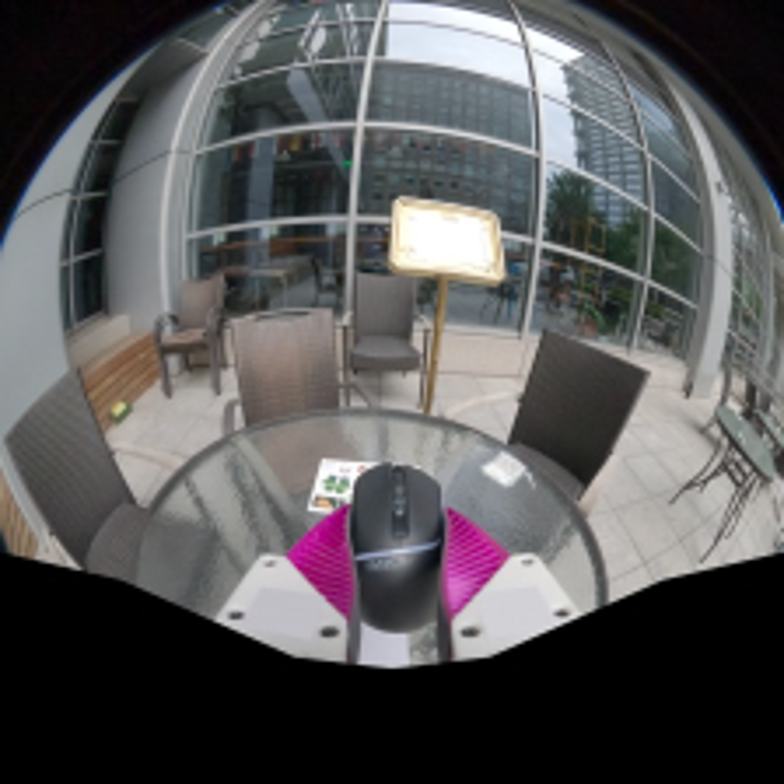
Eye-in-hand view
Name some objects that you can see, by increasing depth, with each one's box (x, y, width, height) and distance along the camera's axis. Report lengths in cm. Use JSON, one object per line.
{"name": "white card", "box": [308, 458, 70, 56], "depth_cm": 60.2}
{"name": "gold sign stand", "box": [388, 196, 116, 220], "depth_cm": 103.2}
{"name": "brown wicker chair", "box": [508, 329, 143, 185], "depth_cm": 110.2}
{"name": "brown wicker chair", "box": [224, 308, 119, 126], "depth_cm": 137.9}
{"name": "palm tree", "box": [546, 172, 56, 76], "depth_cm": 240.4}
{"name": "brown wicker chair", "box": [154, 273, 74, 126], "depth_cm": 247.6}
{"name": "brown wicker chair", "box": [343, 273, 87, 133], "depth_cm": 254.2}

